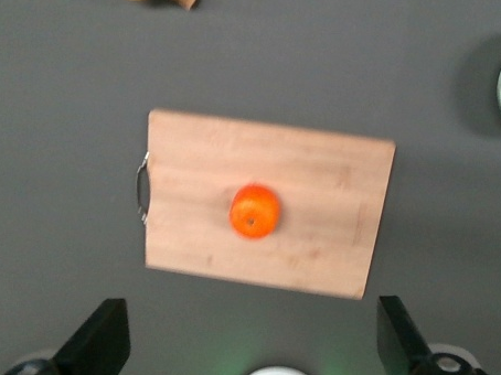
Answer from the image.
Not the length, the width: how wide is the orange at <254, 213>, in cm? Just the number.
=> 6.4
